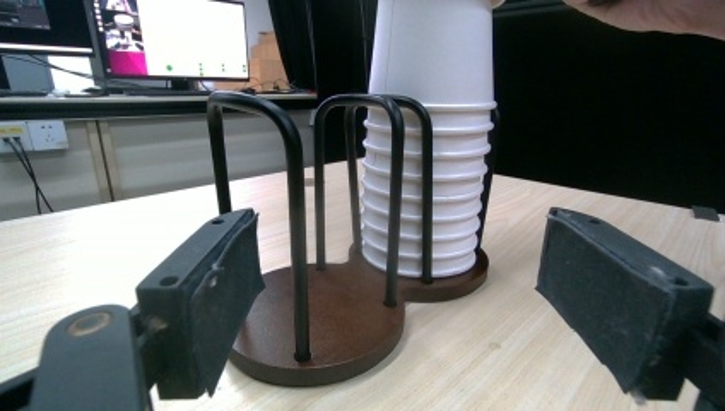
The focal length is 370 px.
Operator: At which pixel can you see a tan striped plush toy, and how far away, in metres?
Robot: no tan striped plush toy visible
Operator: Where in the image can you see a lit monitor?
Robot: (171, 40)
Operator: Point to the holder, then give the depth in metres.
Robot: (342, 315), 0.211 metres
